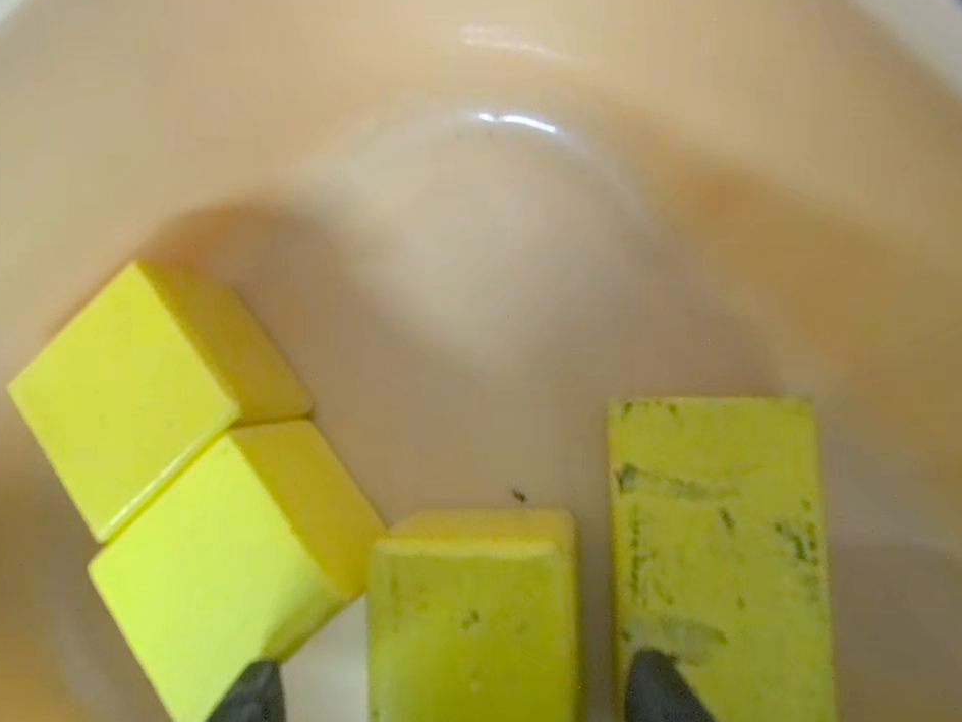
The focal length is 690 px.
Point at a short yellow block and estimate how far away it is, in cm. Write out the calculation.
Position in the image: (229, 571)
Edges: (172, 483), (299, 643)
Size in the image = √((299 − 172)² + (643 − 483)²) = 204 px
Actual size ≈ 2.9 cm
Distance from the camera = focal length × actual size ÷ size in the image = 690 × 2.9 ÷ 204 = 9.8 cm
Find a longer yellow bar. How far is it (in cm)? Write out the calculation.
Position in the image: (718, 487)
Edges: (616, 647), (830, 632)
Size in the image = √((830 − 616)² + (647 − 632)²) = 215 px
Actual size ≈ 3.0 cm
Distance from the camera = focal length × actual size ÷ size in the image = 690 × 3.0 ÷ 215 = 9.6 cm
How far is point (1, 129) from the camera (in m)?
0.09
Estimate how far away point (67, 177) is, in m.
0.10
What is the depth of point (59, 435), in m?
0.11
